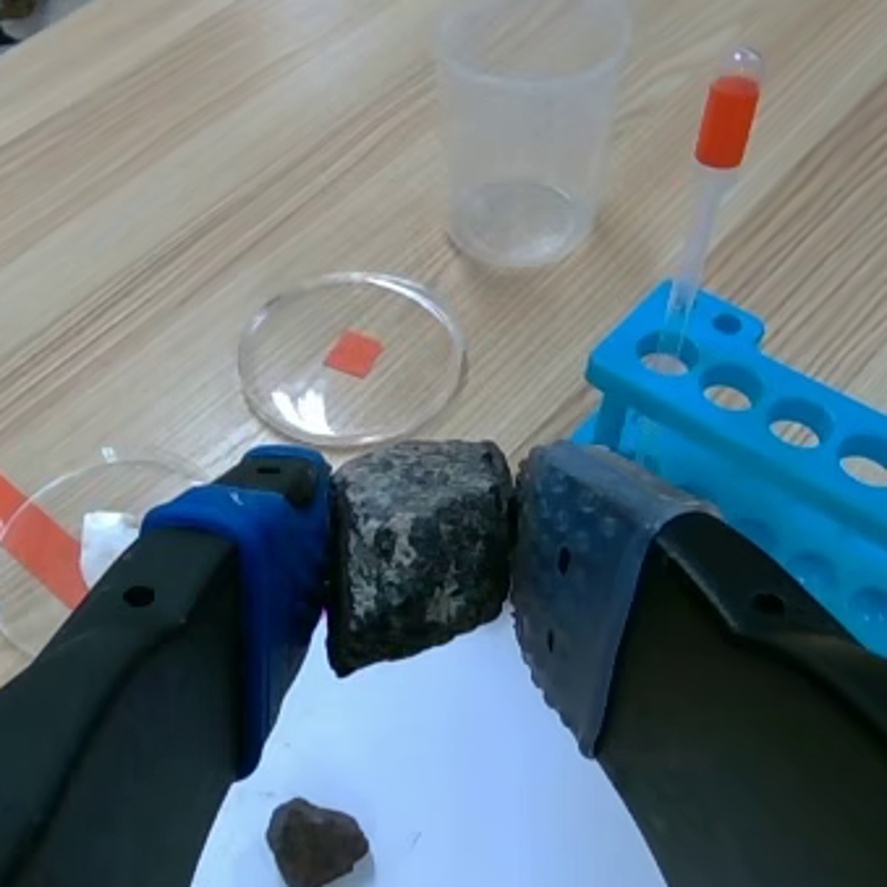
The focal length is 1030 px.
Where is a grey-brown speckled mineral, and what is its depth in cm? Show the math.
Location: (422, 508)
Endpoints: (421, 443), (421, 650)
Apparent size = 650 - 443 = 207 px
Real size ≈ 2.9 cm
Distance from the camera = focal length * real size / apparent size = 1030 * 2.9 / 207 = 14.4 cm
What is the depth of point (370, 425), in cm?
40.4
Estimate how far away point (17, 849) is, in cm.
7.1
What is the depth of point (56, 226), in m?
0.488
